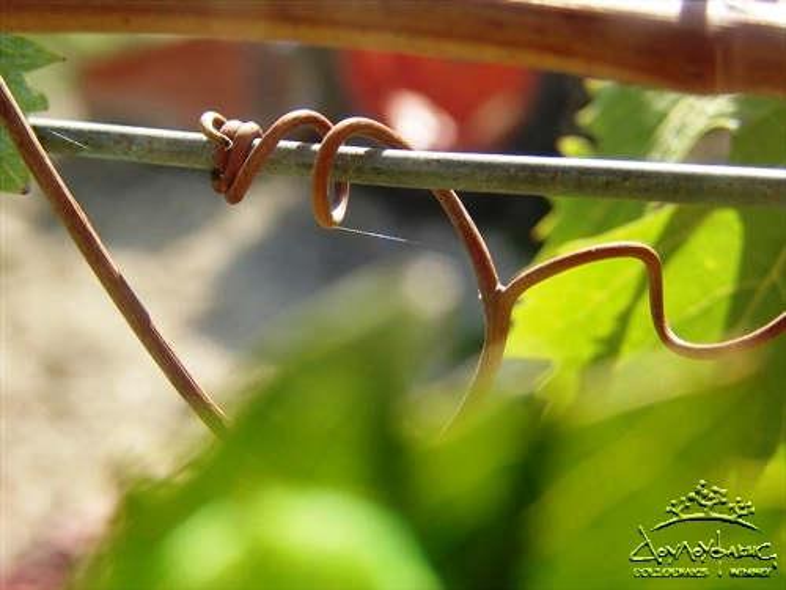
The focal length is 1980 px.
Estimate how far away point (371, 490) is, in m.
0.239
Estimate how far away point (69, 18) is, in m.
0.335
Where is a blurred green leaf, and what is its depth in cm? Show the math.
Location: (631, 140)
Endpoints: (539, 255), (687, 95)
Size in the image = sqrt((687 - 539)^2 + (255 - 95)^2) = 218 px
Physical size: about 5.0 cm
Depth = focal length * physical size / size in the image = 1980 * 5.0 / 218 = 45.4 cm
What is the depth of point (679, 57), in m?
0.328
